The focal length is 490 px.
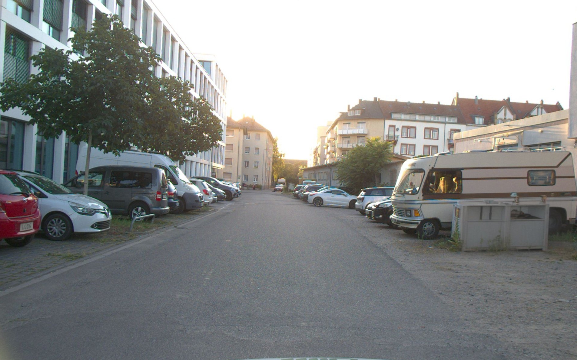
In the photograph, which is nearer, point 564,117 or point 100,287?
point 100,287

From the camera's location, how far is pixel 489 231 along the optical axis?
14.0m

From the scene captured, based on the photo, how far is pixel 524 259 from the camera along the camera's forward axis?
444 inches

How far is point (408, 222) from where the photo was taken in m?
14.9

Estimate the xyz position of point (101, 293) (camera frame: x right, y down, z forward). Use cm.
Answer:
(-254, 147, 669)

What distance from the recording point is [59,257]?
914 centimetres

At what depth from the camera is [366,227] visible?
60.4ft

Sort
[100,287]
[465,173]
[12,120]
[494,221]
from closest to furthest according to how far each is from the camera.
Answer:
[100,287], [494,221], [465,173], [12,120]

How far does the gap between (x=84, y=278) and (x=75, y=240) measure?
4.13 m

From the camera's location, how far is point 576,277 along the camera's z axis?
9048 millimetres

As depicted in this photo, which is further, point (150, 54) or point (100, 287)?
point (150, 54)

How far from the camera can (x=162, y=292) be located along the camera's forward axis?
6888mm

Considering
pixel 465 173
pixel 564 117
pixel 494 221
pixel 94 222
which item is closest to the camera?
pixel 94 222

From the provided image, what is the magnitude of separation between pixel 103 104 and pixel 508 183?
12041 millimetres

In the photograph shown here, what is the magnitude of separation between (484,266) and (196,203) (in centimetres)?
1373

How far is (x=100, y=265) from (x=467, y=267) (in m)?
7.12

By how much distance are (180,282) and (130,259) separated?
240 centimetres

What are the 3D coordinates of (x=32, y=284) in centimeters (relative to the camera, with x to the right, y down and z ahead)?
(-367, 143, 707)

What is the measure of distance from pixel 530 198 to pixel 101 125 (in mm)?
12644

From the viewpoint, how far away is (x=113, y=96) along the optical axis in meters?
13.2

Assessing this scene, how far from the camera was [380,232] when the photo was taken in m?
16.7

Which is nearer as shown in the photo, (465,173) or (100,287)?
(100,287)

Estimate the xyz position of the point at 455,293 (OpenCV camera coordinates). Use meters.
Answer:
(2.49, 1.62, 7.27)
